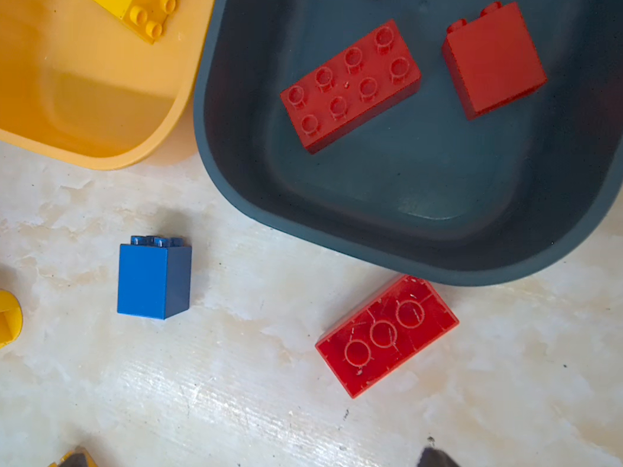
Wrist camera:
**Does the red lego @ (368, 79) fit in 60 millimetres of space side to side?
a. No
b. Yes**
b

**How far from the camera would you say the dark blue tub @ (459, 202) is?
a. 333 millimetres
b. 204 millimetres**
b

